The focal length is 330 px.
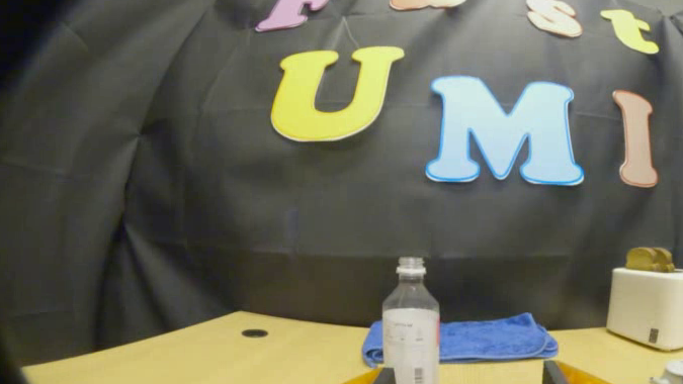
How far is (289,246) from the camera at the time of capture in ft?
2.48

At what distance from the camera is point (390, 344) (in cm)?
31.7

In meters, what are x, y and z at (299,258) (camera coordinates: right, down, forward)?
(-0.106, 0.170, 0.746)

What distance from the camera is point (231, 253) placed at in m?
0.80

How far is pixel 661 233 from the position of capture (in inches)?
20.19

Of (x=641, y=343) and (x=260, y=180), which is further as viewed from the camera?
(x=260, y=180)

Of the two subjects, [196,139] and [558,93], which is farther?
[196,139]

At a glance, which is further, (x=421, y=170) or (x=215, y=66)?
(x=215, y=66)

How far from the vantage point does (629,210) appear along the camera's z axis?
553mm

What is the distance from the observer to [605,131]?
612mm

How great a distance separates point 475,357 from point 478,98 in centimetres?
65.6

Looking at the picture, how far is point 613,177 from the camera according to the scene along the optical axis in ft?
1.91

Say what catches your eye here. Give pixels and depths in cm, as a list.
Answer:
- bottle [411, 337]: 30.5 cm

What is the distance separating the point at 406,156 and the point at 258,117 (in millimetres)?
432

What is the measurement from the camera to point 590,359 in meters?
0.36

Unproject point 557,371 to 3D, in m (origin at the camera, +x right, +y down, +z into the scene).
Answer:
(0.086, 0.089, 0.095)

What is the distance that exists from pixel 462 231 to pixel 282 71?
71.9 centimetres

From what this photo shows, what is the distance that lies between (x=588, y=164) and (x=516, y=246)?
0.30 meters
